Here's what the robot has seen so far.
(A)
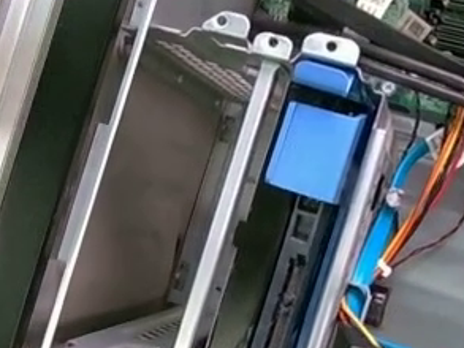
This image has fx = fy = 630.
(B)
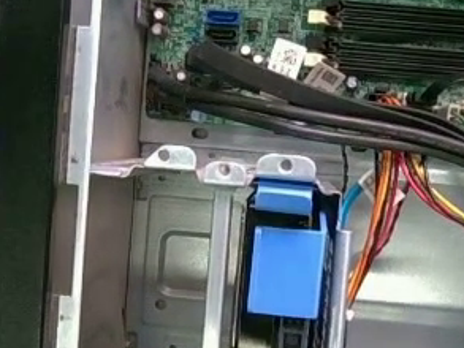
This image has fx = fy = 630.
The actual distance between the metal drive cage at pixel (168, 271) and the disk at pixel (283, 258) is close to 17.1 centimetres.
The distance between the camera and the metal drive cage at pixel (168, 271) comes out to 34.4 centimetres.
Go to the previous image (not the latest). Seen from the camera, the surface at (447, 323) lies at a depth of 31.7 centimetres.
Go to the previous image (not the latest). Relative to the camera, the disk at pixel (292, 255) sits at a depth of 18.9 centimetres.
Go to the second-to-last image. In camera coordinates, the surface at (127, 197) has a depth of 26.8 centimetres.
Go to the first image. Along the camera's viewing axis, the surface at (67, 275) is 19.5 centimetres out.
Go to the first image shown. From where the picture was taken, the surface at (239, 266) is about 19.2 centimetres away.
